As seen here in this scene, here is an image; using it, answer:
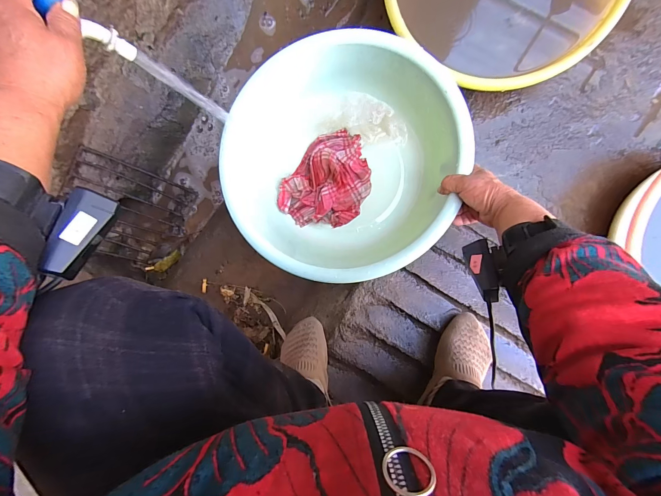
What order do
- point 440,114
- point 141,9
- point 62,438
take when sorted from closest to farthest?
point 62,438 → point 440,114 → point 141,9

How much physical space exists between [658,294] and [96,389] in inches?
14.98

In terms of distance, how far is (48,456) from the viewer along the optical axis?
198 millimetres

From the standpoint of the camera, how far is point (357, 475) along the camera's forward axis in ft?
0.448

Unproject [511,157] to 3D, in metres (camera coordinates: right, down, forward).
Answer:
(0.331, -0.165, 0.558)

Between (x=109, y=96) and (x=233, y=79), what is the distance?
0.761ft

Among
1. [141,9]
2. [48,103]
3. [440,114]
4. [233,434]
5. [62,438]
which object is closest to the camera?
[233,434]

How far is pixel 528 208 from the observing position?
34.0cm

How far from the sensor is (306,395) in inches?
17.25

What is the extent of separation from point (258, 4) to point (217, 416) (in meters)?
0.732

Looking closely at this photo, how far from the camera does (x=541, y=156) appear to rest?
1.808 ft

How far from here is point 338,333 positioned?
1.806 ft

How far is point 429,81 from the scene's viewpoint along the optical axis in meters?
0.456

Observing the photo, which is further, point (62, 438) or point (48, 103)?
point (48, 103)

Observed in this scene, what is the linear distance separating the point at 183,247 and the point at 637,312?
73.3 centimetres

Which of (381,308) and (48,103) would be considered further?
(381,308)

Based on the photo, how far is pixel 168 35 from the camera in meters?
0.570

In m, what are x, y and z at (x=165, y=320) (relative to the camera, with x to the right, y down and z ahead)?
(-0.127, 0.056, 0.235)

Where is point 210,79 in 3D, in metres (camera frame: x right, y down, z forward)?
(-0.253, -0.354, 0.641)

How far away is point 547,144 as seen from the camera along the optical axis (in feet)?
1.798

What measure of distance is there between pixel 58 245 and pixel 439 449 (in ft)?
0.915

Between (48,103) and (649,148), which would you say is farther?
(649,148)

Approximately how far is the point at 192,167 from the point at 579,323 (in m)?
0.713
